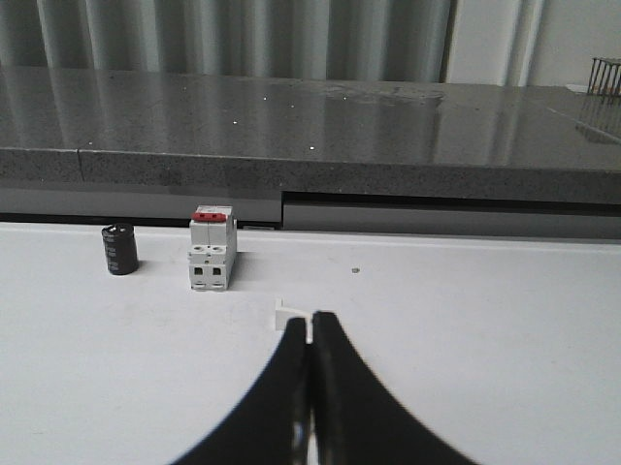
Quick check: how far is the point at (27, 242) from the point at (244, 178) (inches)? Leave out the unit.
10.0
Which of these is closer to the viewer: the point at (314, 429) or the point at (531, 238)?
point at (314, 429)
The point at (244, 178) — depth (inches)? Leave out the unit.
21.6
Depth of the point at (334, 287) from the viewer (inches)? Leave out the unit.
19.0
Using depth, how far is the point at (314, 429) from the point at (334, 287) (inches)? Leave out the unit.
15.4
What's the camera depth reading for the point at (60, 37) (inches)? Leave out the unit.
39.8
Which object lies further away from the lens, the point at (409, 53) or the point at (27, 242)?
point at (409, 53)
